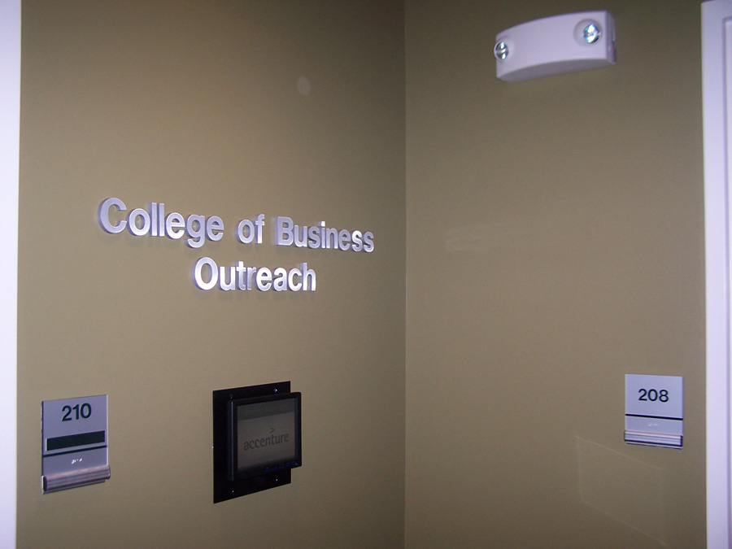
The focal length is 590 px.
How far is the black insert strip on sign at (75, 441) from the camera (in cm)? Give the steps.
Endpoints: (46, 444), (105, 436)
Physical span ≈ 17.5 cm
Span in pixels = √((105 − 46)² + (444 − 436)²) = 60 px
Distance = focal length × physical span / span in pixels = 590 × 17.5 / 60 = 172.1 cm
